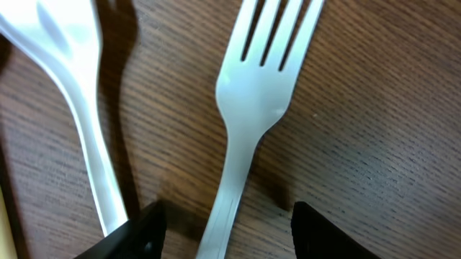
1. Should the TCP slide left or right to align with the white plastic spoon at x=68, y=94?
Left
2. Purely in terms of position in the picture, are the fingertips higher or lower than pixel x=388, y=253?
Higher
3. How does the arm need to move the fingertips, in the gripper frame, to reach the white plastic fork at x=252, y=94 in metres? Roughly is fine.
Right by 0.01m, up by 0.05m and forward by 0.01m
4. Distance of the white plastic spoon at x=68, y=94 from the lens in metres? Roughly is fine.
0.08m
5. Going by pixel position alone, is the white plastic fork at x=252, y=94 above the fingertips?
Yes
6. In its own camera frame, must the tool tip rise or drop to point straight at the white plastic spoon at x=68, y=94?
Up
